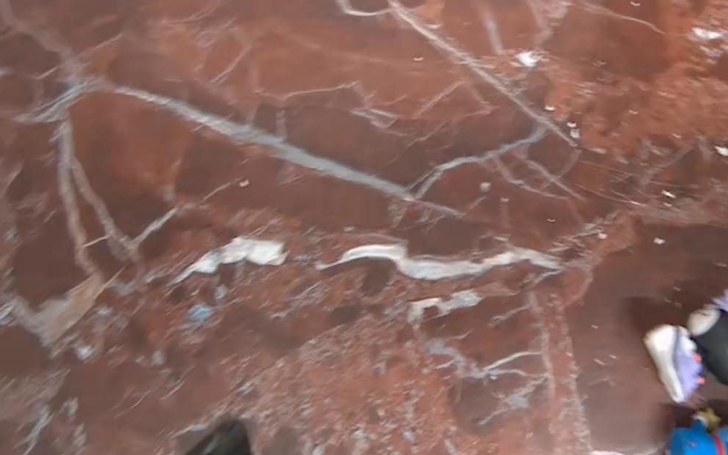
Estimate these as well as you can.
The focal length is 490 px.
Say the depth of pixel (713, 335). [inches] Round it.

8

Say the depth of pixel (686, 442). [inches] Round it.

8

Say the depth of pixel (356, 312). [inches] Round it.

11

